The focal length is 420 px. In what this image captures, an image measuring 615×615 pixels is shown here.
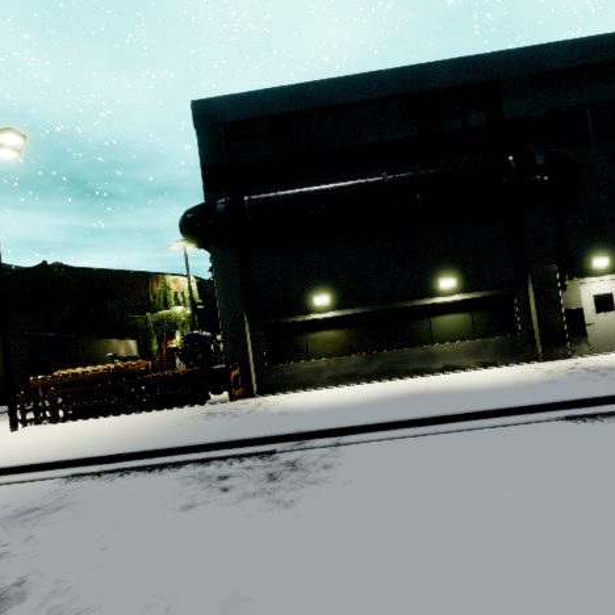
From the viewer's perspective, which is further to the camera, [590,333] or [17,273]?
[17,273]

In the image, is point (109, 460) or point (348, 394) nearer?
point (109, 460)

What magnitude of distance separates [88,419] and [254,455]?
8671mm

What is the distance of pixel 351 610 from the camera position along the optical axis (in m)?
3.45

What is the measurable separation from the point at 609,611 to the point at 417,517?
6.80ft

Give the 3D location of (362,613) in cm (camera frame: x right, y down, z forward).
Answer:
(45, 250, 341)

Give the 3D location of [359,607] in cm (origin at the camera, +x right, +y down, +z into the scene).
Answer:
(43, 251, 347)

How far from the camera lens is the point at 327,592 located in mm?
3744

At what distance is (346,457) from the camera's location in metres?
7.41

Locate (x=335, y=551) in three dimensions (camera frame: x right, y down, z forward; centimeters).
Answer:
(30, 257, 440)

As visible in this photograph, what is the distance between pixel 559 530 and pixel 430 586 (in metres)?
1.62

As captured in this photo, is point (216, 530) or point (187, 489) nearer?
point (216, 530)

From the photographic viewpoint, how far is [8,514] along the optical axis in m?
6.90

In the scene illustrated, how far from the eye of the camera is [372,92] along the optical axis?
15075mm

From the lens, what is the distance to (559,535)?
412cm

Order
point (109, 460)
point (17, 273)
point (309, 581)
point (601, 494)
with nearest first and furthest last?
point (309, 581) → point (601, 494) → point (109, 460) → point (17, 273)

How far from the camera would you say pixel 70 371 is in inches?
616

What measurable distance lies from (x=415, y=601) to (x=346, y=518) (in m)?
1.73

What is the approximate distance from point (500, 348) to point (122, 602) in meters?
13.7

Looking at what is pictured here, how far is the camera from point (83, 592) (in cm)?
431

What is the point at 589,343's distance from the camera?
14433 millimetres

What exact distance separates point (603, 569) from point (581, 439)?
12.3ft

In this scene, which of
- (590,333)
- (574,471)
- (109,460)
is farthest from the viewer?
(590,333)
